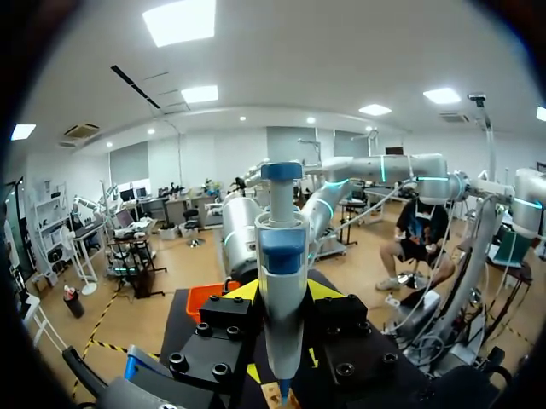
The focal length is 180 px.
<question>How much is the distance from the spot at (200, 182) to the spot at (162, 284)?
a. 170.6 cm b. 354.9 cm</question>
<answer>b</answer>
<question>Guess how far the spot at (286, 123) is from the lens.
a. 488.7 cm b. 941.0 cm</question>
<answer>a</answer>
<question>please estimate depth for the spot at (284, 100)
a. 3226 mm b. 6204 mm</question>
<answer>a</answer>
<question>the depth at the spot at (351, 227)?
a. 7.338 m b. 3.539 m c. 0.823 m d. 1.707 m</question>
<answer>b</answer>
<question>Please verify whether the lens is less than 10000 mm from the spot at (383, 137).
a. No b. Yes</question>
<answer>b</answer>
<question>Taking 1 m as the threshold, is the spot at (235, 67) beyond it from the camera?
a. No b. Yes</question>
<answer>b</answer>
